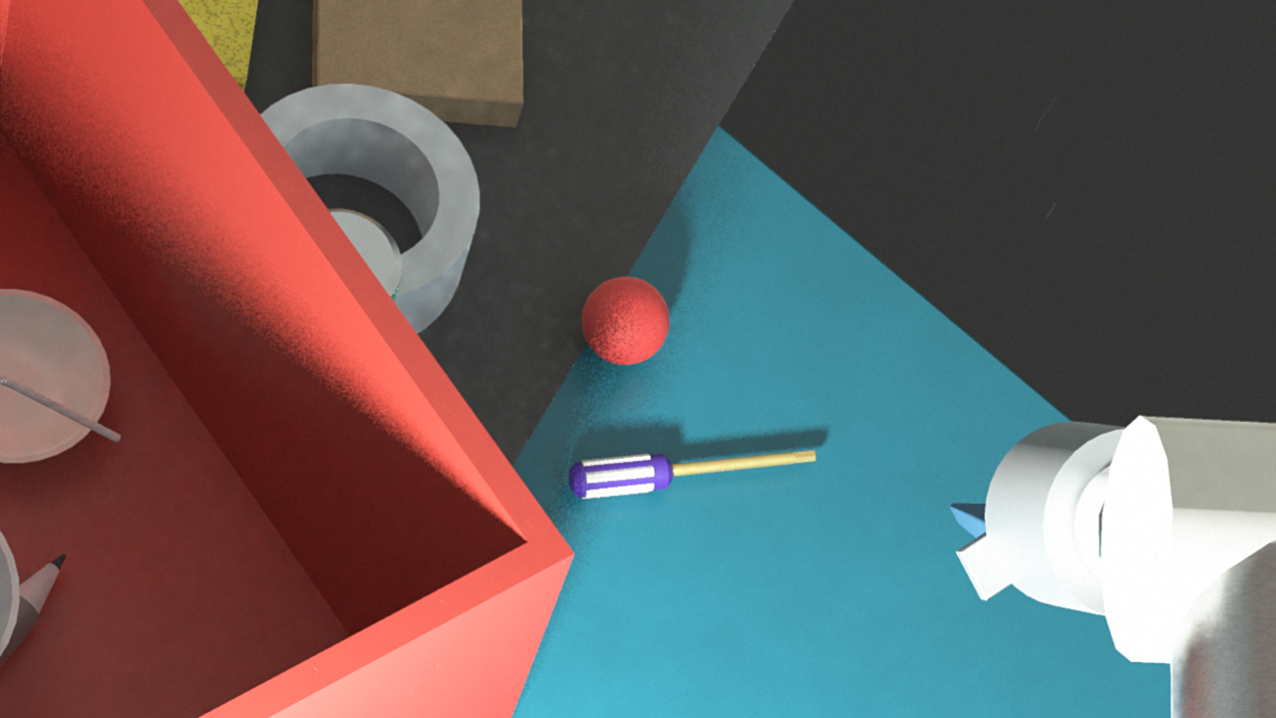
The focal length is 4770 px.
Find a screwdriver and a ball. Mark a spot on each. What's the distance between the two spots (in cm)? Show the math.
Screwdriver: pixel (659, 471), depth ≈ 213.4 cm
Ball: pixel (625, 320), depth ≈ 214.4 cm
Difference across the image ≈ 6.9 cm
Depth difference = 214.4 - 213.4 = 1.0 cm
Total distance = √(difference across the image² + depth difference²) = √(6.9² + 1.0²) = 7.0 cm
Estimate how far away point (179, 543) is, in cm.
208.5
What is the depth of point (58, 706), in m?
2.04
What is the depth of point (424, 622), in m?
1.84
